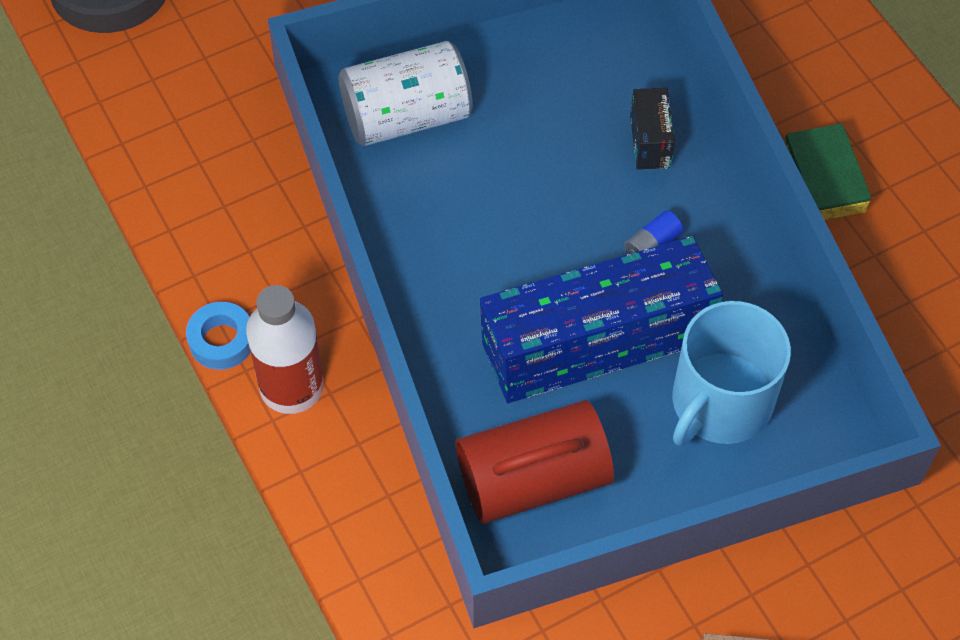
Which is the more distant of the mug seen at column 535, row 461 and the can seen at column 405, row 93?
the can
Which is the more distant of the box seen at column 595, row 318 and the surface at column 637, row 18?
the surface at column 637, row 18
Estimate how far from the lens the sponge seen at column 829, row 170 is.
about 1.63 metres
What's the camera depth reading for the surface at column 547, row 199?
about 1.64 metres
